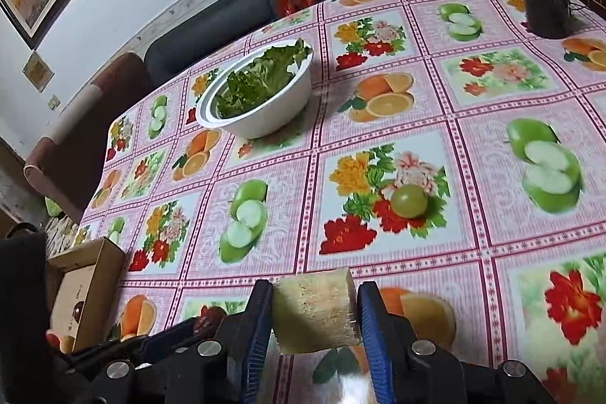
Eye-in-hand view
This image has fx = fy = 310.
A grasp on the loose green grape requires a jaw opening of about 2.4 centimetres.
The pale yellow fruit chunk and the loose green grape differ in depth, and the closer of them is the pale yellow fruit chunk.
